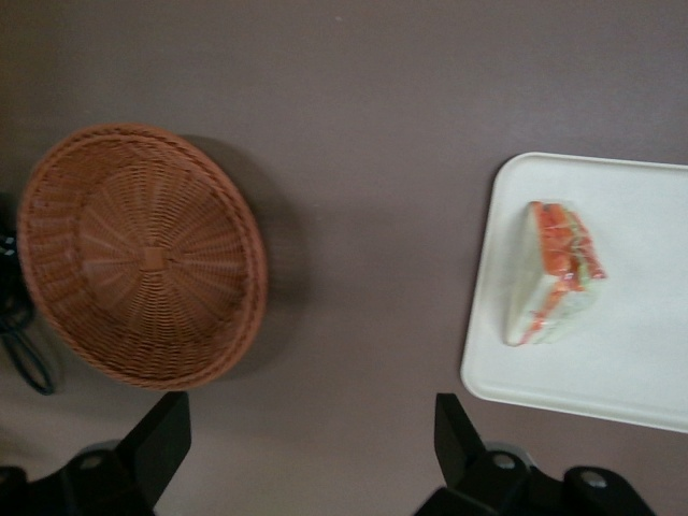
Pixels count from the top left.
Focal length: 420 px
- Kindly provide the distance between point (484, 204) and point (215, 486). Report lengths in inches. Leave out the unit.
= 20.0
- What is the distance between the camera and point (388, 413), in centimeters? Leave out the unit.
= 49.5
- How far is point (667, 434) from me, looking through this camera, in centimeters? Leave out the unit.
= 44.2
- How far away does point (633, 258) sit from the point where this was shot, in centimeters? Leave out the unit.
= 40.5
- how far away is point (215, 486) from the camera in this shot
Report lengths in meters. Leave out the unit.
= 0.570
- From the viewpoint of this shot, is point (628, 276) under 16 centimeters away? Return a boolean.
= False
